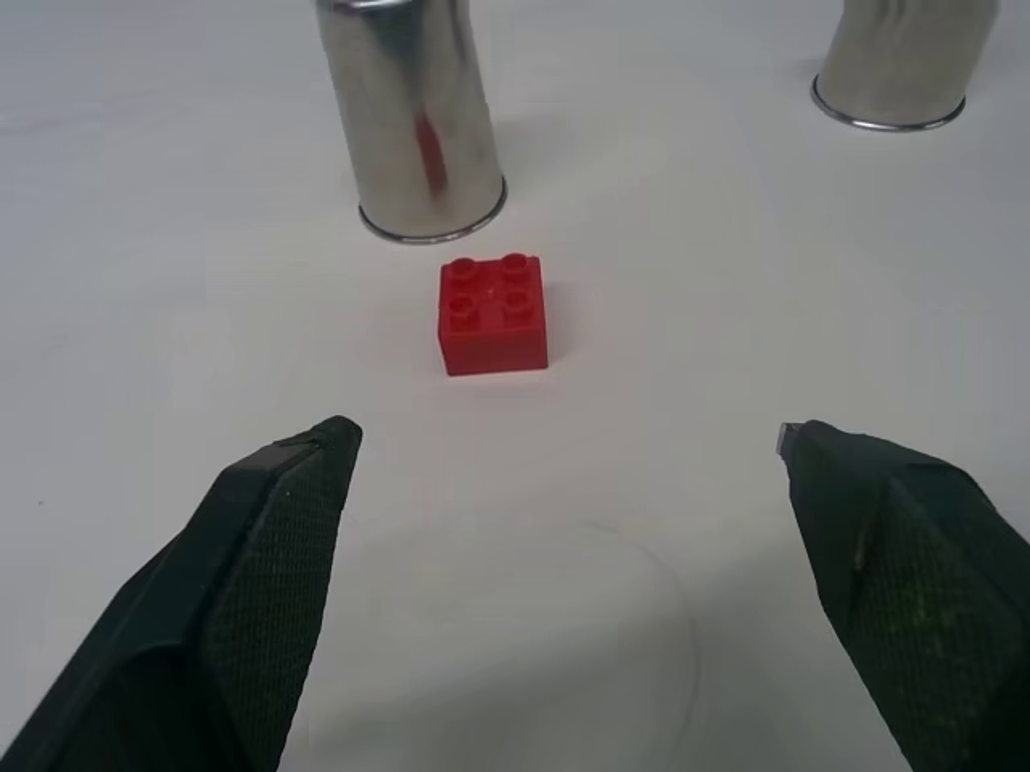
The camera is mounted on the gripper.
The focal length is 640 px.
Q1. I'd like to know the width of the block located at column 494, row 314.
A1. ~0.031 m

